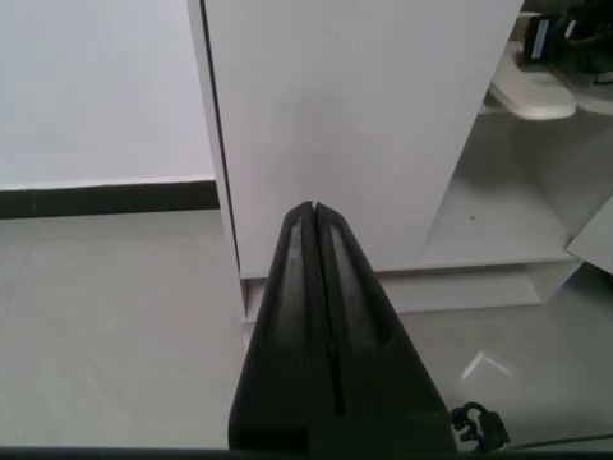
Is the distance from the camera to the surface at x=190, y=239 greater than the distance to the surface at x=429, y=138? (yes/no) Yes.
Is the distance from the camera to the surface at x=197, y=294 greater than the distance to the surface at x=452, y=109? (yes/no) Yes.
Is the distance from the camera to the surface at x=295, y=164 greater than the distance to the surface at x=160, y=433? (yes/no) No.
